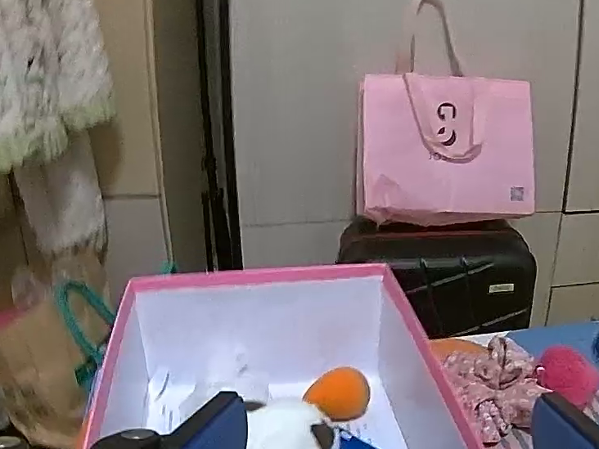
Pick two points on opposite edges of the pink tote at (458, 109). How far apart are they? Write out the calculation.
Physical span ≈ 31.2 cm
Edges: (360, 109), (531, 109)
Span in the image = 531 − 360 = 171 px
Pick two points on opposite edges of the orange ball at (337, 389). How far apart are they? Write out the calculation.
Physical span ≈ 4.3 cm
Edges: (320, 377), (366, 410)
Span in the image = √((366 − 320)² + (410 − 377)²) = 57 px
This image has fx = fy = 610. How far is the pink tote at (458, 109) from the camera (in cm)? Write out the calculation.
Depth = focal length × physical span ÷ span in the image = 610 × 31.2 ÷ 171 = 111.3 cm
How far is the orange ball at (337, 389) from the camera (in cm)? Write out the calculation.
Depth = focal length × physical span ÷ span in the image = 610 × 4.3 ÷ 57 = 46.0 cm
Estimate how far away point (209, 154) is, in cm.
132.0
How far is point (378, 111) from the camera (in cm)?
105.4
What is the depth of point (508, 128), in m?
1.07
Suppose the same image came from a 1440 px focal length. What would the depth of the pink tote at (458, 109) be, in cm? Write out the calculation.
Depth = focal length × physical span ÷ span in the image = 1440 × 31.2 ÷ 171 = 262.7 cm
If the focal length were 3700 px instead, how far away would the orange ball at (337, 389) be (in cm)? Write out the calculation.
Depth = focal length × physical span ÷ span in the image = 3700 × 4.3 ÷ 57 = 279.1 cm
